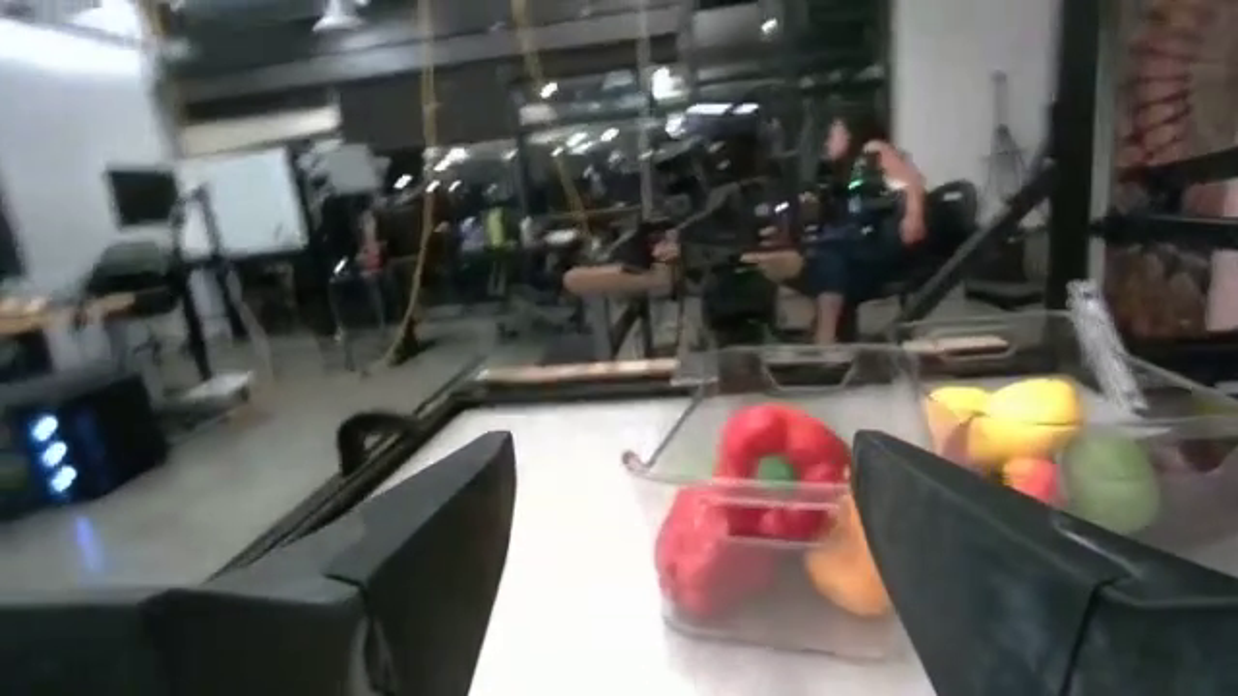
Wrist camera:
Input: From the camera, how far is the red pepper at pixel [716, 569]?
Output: 33.8 cm
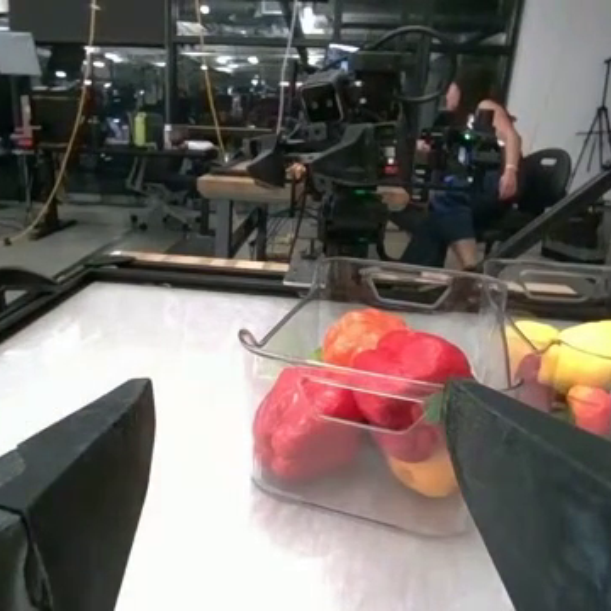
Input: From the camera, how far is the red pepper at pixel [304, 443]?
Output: 33.6 cm
